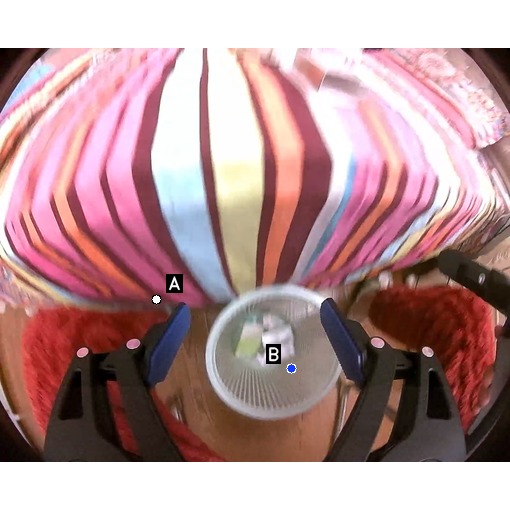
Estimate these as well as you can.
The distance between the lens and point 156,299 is 10.5 inches.
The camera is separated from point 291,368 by 16.8 inches.
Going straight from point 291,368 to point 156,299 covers 14.2 inches.
